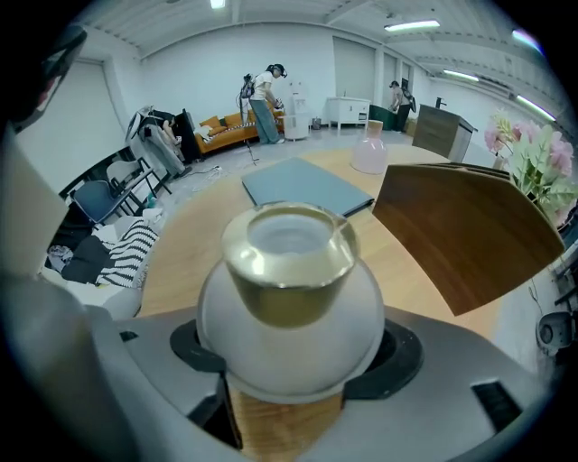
What's the depth to the surface at column 277, row 195?
Answer: 212 millimeters.
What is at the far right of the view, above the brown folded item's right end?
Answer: Pink and white flowers
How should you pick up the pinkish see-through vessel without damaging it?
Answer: Grip it gently and keep it upright, since it looks like it could be glass and may break.
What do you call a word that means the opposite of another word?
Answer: It is called an antonym.
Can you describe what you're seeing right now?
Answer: A gripper is at a round wooden table in a large white room, with a white and gold object between its jaws, and people and furniture in the background.
How far away from the viewer does the pink vase at column 369, row 149 sit?
Answer: 215 millimeters.
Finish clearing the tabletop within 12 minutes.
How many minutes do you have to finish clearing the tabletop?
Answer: You told me to finish within 12 minutes.
How far does the surface at column 405, row 297 lie from the point of view of this shot?
Answer: 105 millimeters.
distance from camera to the surface at column 291, row 145?
Answer: 2028 millimeters.
